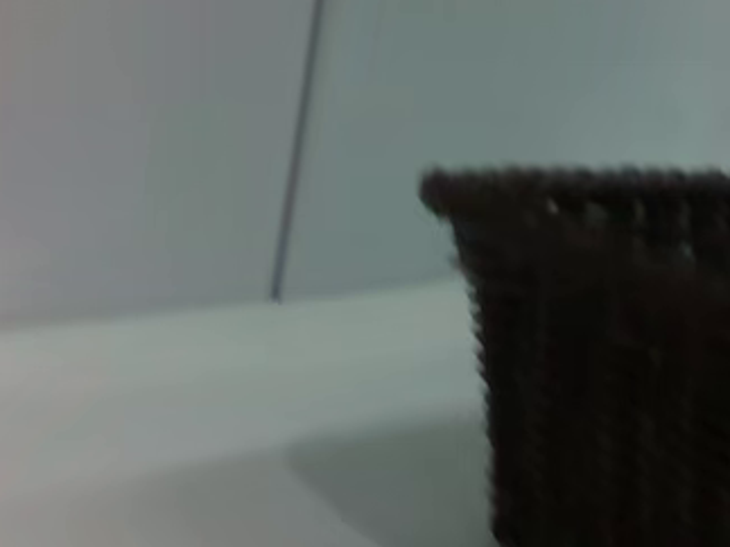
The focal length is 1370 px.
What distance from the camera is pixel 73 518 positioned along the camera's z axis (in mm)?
364

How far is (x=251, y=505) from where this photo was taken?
0.385 metres

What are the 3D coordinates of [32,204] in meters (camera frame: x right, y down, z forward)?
(-0.110, -0.023, 0.463)

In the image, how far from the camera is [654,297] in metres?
0.295

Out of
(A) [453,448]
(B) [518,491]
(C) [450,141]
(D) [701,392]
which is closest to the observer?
(D) [701,392]

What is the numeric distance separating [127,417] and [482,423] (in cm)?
12.0

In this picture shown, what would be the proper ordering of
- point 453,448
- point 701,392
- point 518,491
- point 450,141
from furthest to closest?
point 450,141
point 453,448
point 518,491
point 701,392

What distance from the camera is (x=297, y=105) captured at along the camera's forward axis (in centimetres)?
51.4

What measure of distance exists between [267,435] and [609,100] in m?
0.266

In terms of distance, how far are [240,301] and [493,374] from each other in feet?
0.641

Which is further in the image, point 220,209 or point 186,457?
point 220,209

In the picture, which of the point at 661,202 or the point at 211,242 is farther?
the point at 211,242

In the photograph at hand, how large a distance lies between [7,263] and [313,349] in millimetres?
113

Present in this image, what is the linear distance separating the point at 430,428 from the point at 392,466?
3.7 centimetres

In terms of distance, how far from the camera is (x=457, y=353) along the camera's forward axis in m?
0.530

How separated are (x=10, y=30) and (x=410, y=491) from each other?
7.50 inches

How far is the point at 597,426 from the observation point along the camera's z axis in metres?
0.331

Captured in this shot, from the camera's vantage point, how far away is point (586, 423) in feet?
1.097

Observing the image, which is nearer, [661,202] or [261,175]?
[661,202]

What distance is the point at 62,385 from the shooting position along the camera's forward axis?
44.1 cm

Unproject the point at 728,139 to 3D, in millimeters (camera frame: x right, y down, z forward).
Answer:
(182, -67, 681)

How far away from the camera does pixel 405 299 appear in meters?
0.580

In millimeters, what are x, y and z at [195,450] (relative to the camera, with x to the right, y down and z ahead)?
(-50, 52, 412)
